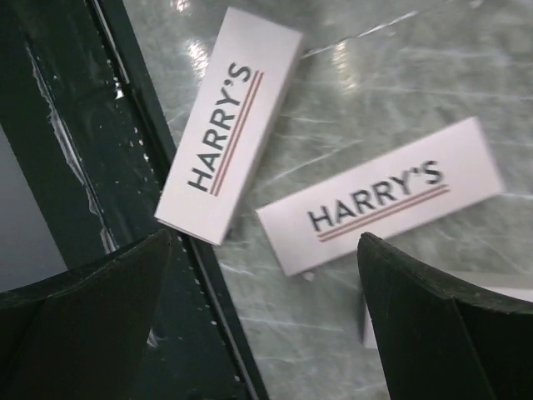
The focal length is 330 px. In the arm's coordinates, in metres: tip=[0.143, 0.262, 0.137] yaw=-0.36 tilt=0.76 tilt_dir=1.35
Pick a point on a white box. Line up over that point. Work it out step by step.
White box: pixel (256, 54)
Where the gripper would land: (283, 207)
Offset right in the picture: about -0.019 m
Offset up in the picture: about 0.108 m
Picture right, in the arm's axes = (cos(yaw), sin(yaw)) = (cos(-0.36), sin(-0.36)) = (0.936, -0.352)
Picture up, in the arm's axes = (-sin(yaw), cos(yaw)) = (0.352, 0.936)
Move = offset right * picture right + offset up * picture up = -0.019 * (0.936, -0.352) + 0.108 * (0.352, 0.936) = (0.020, 0.108) m
Goal = tip + move = (0.143, 0.262) + (0.020, 0.108) = (0.163, 0.370) m
Distance to move = sqrt(0.020^2 + 0.108^2) = 0.110 m
Lined up to begin with (within 0.02 m)? 0.110 >= 0.02, so no
